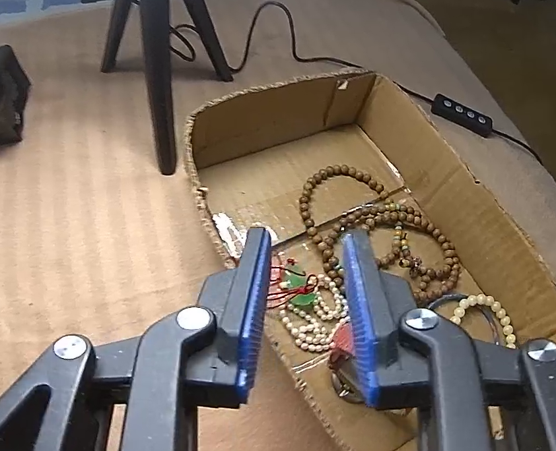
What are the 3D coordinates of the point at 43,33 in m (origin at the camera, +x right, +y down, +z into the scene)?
(-0.259, -0.191, 0.350)

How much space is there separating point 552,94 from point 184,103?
1244 millimetres

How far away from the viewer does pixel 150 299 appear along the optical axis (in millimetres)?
257

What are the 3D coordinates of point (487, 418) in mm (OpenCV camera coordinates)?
(33, 34, 56)

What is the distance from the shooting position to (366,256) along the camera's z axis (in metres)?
0.107

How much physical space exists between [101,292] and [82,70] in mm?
220

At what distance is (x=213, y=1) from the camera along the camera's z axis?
1.361 feet

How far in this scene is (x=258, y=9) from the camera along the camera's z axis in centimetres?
42.2

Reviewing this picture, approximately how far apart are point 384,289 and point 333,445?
7.22 inches

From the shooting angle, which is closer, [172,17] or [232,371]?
[232,371]

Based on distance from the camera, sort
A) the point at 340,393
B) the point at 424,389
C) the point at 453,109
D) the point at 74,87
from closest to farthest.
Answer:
the point at 424,389 < the point at 340,393 < the point at 74,87 < the point at 453,109

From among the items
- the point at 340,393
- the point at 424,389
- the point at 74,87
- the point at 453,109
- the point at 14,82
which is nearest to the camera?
the point at 424,389

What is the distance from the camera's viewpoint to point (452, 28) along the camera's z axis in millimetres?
1140

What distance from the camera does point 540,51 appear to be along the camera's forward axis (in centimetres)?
118.4

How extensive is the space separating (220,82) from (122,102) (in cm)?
9.4

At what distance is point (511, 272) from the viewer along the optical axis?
26.1 cm

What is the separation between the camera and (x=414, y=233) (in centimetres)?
30.8

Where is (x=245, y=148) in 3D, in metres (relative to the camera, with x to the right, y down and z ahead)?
(-0.025, -0.059, 0.309)

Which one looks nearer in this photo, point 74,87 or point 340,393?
point 340,393

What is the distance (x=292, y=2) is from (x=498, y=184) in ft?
1.055

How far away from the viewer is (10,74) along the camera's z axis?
0.863ft

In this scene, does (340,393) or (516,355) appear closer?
(516,355)

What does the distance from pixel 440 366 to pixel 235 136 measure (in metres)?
0.250
